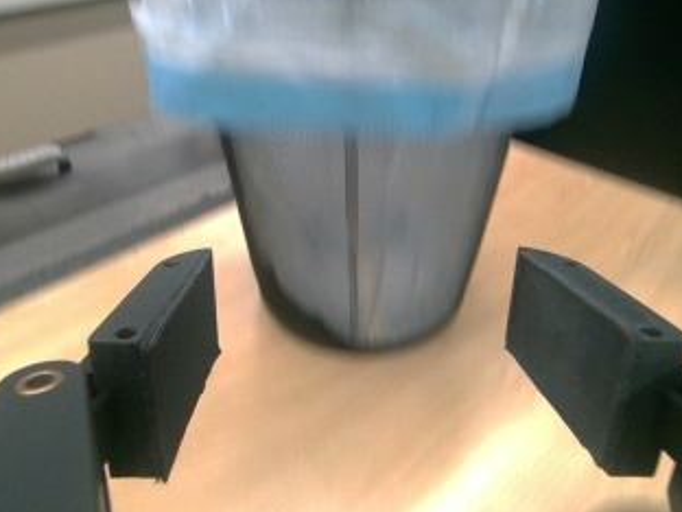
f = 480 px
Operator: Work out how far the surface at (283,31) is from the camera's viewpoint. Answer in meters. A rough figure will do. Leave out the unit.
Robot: 0.20
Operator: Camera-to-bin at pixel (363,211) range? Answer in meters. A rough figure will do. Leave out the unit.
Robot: 0.29
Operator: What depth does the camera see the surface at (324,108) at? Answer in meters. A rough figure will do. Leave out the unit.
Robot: 0.22
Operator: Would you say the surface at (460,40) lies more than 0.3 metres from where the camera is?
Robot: no
